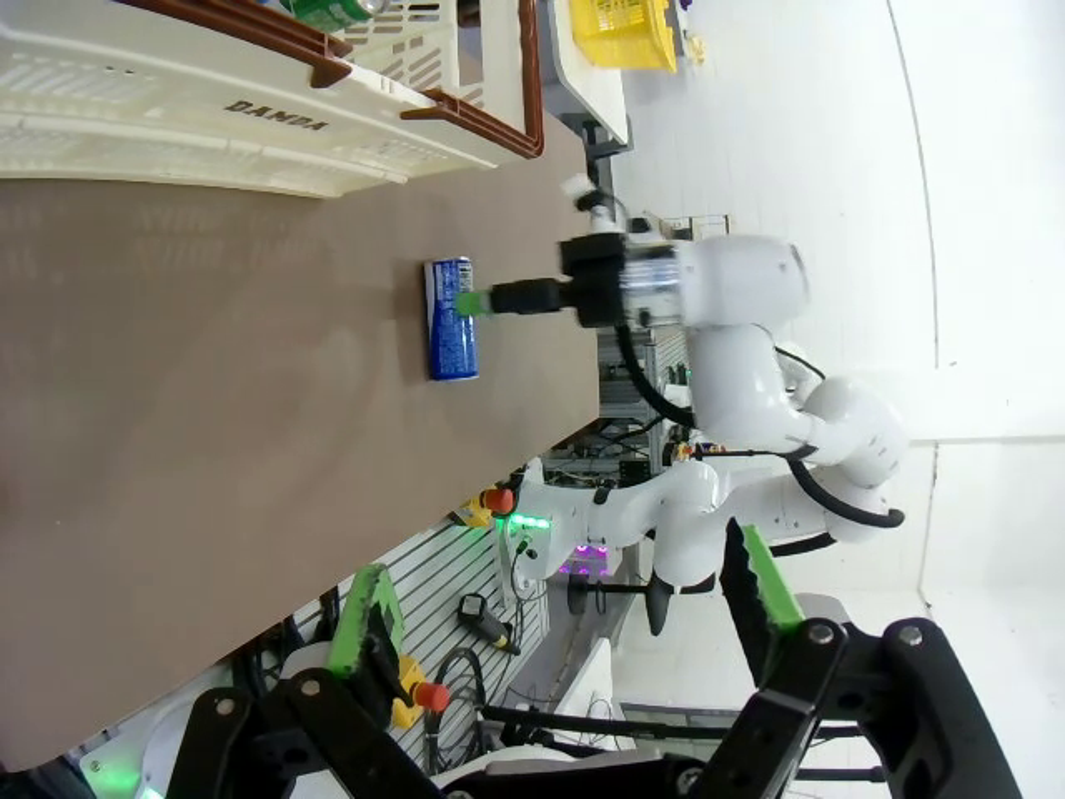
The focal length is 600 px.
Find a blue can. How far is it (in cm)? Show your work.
Position in the image: (453, 333)
Edge pixels: (448, 260), (454, 380)
Apparent span = sqrt((454 - 448)^2 + (380 - 260)^2) = 120 px
Physical span: about 13.3 cm
Distance from the camera = focal length * physical span / apparent span = 600 * 13.3 / 120 = 66.5 cm
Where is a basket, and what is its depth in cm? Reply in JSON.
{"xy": [623, 34], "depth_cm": 132.3}
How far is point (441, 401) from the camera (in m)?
0.689
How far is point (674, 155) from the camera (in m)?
4.234
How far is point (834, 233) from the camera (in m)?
3.864
